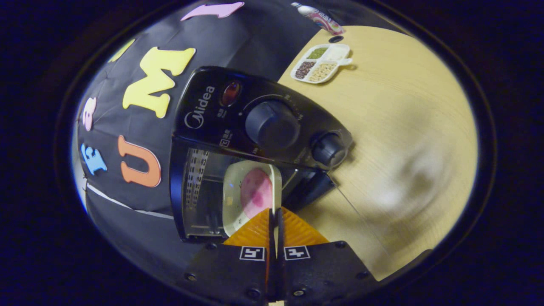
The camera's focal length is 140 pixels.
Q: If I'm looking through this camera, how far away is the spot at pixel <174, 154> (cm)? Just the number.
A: 8.8
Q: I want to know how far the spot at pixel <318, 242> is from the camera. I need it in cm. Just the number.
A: 7.3
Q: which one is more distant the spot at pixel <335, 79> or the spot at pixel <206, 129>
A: spot at pixel <335, 79>
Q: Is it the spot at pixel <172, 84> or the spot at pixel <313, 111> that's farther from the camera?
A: spot at pixel <172, 84>
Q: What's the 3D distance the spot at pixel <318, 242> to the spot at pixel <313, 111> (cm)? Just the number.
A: 11.6
